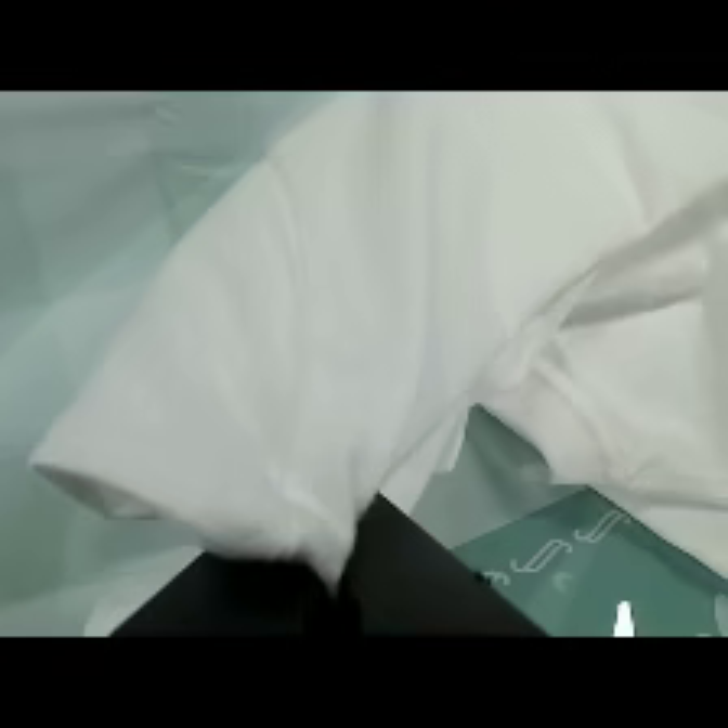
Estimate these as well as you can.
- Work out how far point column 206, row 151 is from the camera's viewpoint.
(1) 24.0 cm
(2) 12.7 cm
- (1) 24.0 cm
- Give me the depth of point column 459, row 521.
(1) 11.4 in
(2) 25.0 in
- (1) 11.4 in
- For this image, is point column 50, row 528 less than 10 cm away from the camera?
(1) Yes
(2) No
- (2) No
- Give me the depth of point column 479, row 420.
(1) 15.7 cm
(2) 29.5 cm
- (2) 29.5 cm
